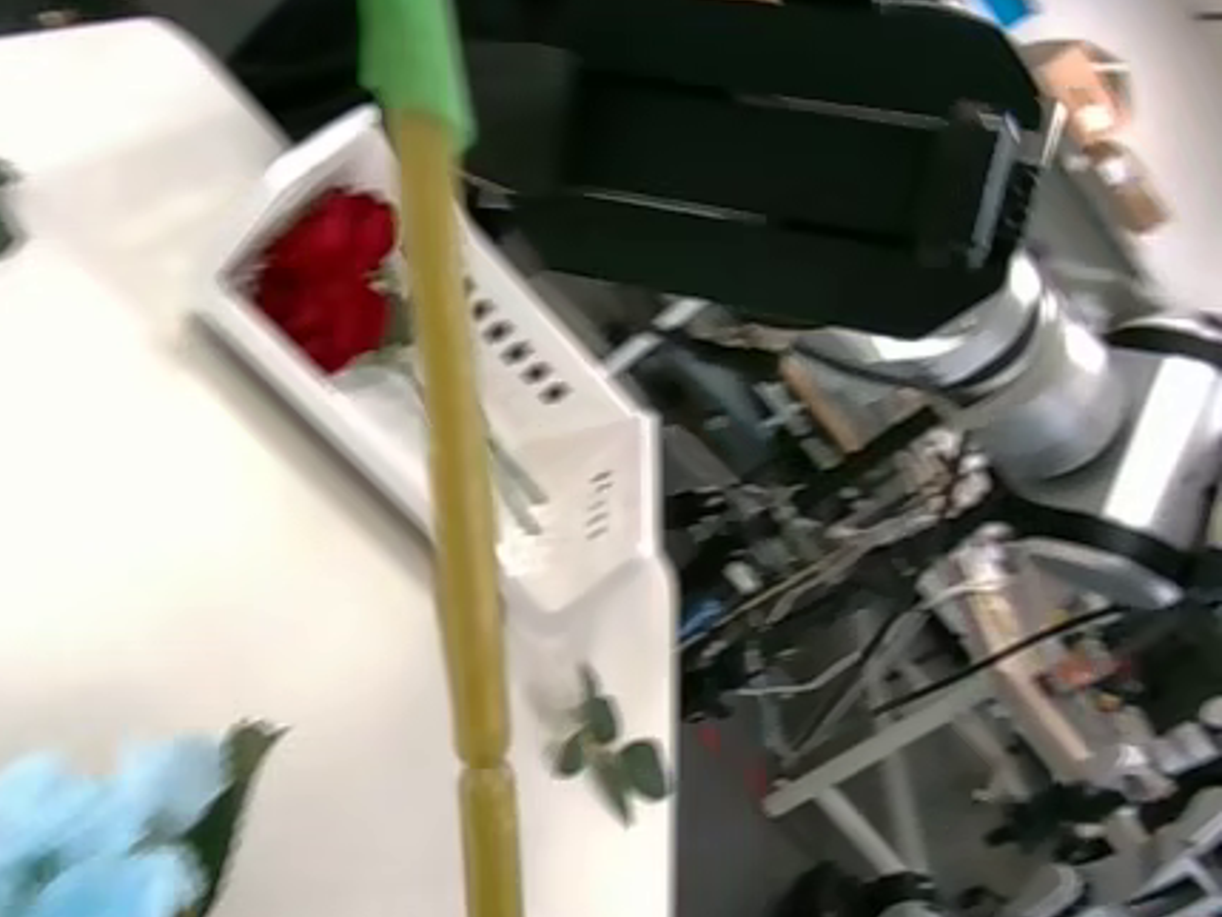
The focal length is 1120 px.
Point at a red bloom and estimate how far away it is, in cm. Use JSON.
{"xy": [323, 286], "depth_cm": 74.9}
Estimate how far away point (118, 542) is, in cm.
56.1
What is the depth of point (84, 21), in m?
2.17
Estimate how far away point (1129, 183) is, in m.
4.67
